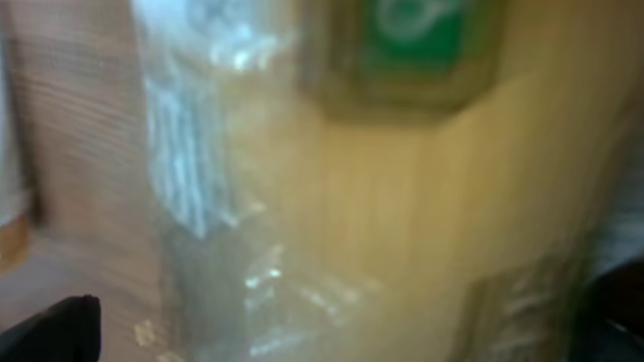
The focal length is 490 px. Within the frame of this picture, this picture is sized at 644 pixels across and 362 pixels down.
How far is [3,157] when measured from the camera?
0.213 meters

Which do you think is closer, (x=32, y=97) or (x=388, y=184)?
(x=388, y=184)

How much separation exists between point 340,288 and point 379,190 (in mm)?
33

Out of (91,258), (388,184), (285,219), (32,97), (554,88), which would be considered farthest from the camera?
(91,258)

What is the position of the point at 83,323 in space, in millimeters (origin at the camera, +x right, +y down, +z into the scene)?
(-44, 26, 93)

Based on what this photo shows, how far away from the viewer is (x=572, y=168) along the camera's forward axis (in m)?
0.084

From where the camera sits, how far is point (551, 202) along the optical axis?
0.088m

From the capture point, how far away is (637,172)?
0.079 metres

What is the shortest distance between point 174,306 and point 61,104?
9.0 centimetres

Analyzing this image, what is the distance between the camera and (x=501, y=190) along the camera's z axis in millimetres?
91

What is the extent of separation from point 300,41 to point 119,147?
0.324 ft

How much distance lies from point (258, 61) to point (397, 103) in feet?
0.119

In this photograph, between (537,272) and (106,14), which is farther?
(106,14)

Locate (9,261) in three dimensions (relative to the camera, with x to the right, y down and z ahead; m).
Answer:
(-0.148, 0.038, 0.237)

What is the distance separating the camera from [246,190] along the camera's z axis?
0.441 ft

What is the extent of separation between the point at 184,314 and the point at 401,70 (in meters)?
0.144

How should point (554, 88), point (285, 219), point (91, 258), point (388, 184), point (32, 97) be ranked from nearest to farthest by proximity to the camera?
point (554, 88)
point (388, 184)
point (285, 219)
point (32, 97)
point (91, 258)

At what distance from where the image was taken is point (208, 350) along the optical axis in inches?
7.53

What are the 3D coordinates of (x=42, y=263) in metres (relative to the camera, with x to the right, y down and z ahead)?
(-0.154, 0.045, 0.276)

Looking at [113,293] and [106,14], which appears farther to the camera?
[113,293]

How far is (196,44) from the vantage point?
0.124 meters

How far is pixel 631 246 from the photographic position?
85mm

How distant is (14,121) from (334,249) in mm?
171
